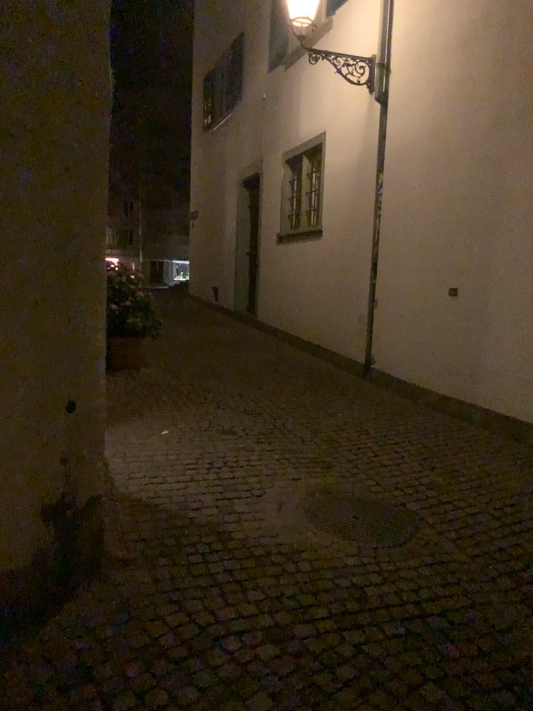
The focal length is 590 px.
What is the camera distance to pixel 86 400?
8.60 ft

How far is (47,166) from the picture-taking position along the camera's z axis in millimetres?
2363

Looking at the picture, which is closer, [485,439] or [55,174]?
[55,174]

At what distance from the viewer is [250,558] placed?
3084mm

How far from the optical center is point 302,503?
3842mm

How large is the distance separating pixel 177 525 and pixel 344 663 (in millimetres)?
1350

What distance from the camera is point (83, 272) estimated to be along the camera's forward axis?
2523 millimetres

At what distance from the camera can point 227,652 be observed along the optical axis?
2.34 m

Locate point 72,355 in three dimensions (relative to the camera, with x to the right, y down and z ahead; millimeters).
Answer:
(-833, 34, 2547)

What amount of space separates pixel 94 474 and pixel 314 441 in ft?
8.13

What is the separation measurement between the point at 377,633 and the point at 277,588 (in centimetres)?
51

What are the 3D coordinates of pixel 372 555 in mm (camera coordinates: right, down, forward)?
(580, 1131, 3219)

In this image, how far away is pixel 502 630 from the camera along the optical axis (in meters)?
2.63

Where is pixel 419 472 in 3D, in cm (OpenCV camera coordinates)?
(114, 92, 439)

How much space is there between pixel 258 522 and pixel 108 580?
1015 millimetres

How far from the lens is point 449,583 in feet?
9.77

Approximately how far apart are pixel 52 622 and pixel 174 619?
51 cm

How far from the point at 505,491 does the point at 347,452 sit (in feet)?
4.03

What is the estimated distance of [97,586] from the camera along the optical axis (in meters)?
2.73
